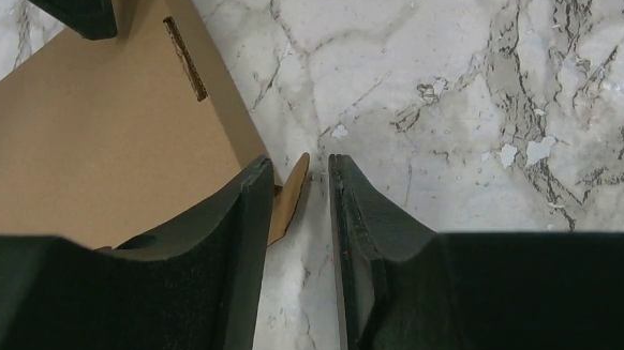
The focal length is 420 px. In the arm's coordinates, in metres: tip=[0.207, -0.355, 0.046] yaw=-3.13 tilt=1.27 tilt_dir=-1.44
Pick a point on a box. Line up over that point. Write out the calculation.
Box: pixel (106, 136)
Going straight down, the gripper lands at: (332, 182)
Error right in the image ~ -0.092 m
Error up in the image ~ 0.021 m
Image right, in the arm's axes = (cos(yaw), sin(yaw)) = (cos(-3.13), sin(-3.13)) = (-1.000, -0.012)
Image up, in the arm's axes = (-sin(yaw), cos(yaw)) = (0.012, -1.000)
Move = error right * image right + error up * image up = -0.092 * (-1.000, -0.012) + 0.021 * (0.012, -1.000) = (0.092, -0.020) m
Goal = tip + move = (0.207, -0.355) + (0.092, -0.020) = (0.299, -0.375) m
Length of the move = sqrt(0.092**2 + (-0.020)**2) = 0.094 m
Lined up before the move (within 0.02 m)? 0.094 >= 0.02, so no
